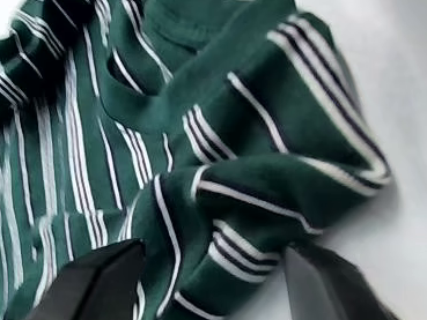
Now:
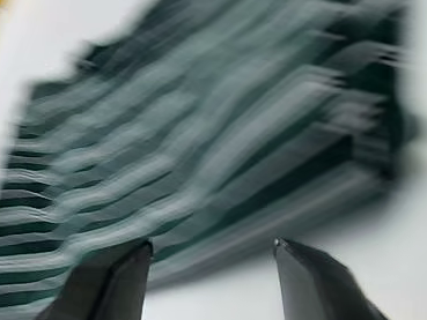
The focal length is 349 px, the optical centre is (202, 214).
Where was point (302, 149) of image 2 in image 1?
moved
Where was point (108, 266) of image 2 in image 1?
on the gripper
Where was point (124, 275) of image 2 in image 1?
on the gripper
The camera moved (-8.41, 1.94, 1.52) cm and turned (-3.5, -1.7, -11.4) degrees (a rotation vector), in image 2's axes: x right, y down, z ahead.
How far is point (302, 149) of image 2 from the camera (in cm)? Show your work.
Same point in image 1: it moved, so can't triangulate
Estimated depth ~ 13.4 cm
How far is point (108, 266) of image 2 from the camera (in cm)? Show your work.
Same point in image 1: it moves with the camera, so can't triangulate
Estimated depth ~ 7.3 cm
